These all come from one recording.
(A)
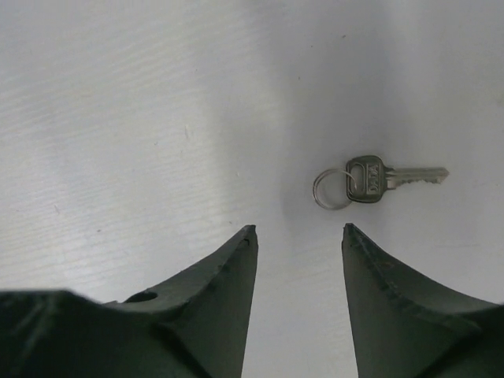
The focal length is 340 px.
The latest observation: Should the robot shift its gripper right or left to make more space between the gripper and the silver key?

left

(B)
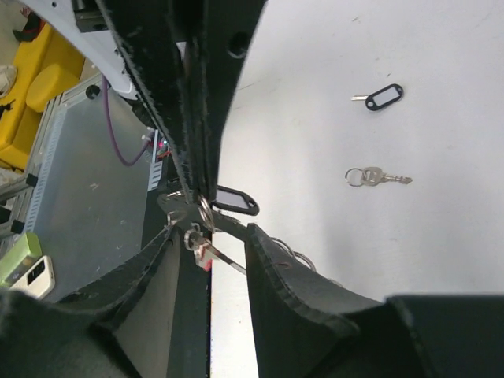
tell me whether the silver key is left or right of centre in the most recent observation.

right

